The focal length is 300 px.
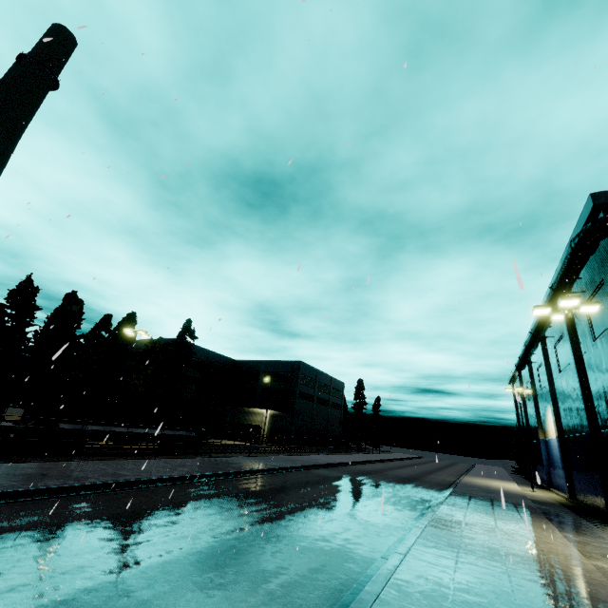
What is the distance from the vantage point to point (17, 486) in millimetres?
10617

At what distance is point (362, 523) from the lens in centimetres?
1228

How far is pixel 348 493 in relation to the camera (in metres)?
18.2

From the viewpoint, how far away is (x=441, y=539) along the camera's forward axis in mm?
10602

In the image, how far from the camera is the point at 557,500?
26.1 meters

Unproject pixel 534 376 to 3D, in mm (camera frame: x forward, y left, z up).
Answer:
(38375, -29081, -9174)

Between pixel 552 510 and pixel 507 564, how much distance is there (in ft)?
55.7

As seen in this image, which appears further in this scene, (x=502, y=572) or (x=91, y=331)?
(x=91, y=331)

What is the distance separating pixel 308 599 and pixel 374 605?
1.38m

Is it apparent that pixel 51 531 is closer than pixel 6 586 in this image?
No

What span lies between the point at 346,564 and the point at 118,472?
484 inches

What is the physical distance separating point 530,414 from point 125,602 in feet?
173

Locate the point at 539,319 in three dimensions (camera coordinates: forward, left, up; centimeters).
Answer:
(2573, -1990, -133)

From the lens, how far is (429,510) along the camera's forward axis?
1483 centimetres

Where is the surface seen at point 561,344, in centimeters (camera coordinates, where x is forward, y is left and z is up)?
(2653, -2251, -352)

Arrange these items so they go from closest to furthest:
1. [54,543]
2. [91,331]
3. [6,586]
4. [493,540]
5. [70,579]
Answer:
[6,586] → [70,579] → [54,543] → [493,540] → [91,331]

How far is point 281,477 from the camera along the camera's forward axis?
69.2ft

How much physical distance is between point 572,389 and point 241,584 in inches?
1145

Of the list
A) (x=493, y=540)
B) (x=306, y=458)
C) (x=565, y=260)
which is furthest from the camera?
(x=306, y=458)

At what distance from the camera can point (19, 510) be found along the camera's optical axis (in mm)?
9227

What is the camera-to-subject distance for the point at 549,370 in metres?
30.1

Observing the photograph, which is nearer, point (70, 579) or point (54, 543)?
point (70, 579)

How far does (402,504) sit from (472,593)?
1112 cm
